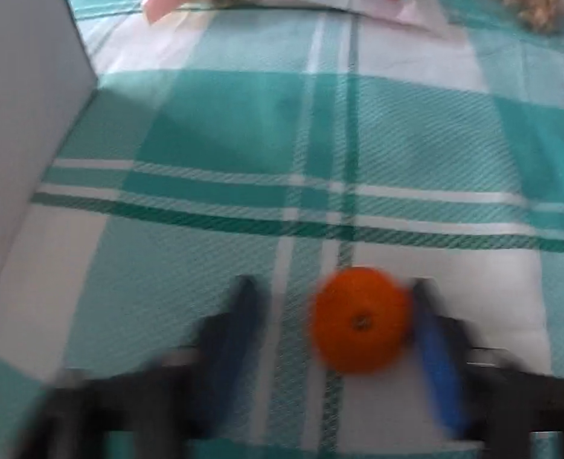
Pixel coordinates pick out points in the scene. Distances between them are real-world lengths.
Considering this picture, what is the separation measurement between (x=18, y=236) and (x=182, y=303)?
0.096 m

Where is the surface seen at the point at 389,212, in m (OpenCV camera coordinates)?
(0.042, -0.006, 0.142)

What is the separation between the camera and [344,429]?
0.344 feet

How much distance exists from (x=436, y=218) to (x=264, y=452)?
10.7cm

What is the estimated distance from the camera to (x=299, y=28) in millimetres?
212

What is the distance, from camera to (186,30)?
8.75 inches

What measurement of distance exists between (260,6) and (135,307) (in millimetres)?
212

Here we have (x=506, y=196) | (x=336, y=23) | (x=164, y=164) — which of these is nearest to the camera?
(x=506, y=196)

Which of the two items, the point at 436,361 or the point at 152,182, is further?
the point at 152,182

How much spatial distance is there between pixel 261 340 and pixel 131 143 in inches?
4.50

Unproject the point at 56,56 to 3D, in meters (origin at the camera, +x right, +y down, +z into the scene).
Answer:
(-0.121, -0.084, 0.153)

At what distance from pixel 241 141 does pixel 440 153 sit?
0.091m

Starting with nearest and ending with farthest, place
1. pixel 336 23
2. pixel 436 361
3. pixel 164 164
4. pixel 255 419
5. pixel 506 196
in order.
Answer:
1. pixel 436 361
2. pixel 255 419
3. pixel 506 196
4. pixel 164 164
5. pixel 336 23

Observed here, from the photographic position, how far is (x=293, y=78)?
0.611 ft

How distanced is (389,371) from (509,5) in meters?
0.294

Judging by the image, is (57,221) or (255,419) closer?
(255,419)

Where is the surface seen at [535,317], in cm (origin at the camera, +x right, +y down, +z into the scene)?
(9.3, 3.6, 11.4)

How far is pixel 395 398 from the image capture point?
108mm

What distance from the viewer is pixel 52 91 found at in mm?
158

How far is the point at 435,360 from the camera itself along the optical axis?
3.34 inches

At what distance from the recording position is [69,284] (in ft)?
0.444

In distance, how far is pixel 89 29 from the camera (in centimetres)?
24.0

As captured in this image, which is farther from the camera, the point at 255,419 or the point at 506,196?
the point at 506,196
